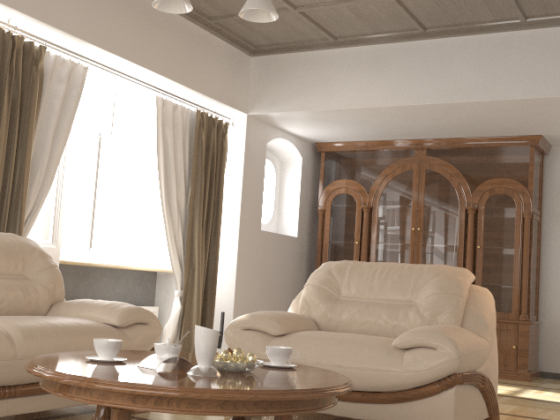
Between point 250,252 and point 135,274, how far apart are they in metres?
1.10

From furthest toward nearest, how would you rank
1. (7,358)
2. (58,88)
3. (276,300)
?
(276,300), (58,88), (7,358)

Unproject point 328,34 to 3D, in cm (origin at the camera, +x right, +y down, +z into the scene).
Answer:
(41, -150, 673)

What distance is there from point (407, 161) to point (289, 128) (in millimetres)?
1272

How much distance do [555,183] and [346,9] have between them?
3147 millimetres

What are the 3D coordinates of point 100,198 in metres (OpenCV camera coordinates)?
(-1.62, -0.10, 7.04)

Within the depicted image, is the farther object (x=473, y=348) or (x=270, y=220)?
(x=270, y=220)

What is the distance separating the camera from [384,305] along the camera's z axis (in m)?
4.44

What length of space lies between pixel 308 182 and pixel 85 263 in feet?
9.82

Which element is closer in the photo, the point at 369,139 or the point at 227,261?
the point at 227,261

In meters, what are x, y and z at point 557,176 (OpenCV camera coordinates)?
(2.78, -0.34, 7.93)

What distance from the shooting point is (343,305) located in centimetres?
454

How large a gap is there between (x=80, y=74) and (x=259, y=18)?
264 centimetres

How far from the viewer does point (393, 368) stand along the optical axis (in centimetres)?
378

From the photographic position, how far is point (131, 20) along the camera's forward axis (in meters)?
5.82

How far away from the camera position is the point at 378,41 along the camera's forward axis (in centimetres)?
676

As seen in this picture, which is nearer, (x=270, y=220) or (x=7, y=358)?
(x=7, y=358)

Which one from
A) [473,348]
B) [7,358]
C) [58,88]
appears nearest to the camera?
[7,358]

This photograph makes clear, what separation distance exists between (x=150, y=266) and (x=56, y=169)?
8.05 ft

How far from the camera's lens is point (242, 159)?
732cm

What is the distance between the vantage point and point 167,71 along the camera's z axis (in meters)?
6.22

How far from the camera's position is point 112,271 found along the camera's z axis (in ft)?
23.0

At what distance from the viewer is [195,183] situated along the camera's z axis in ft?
22.3
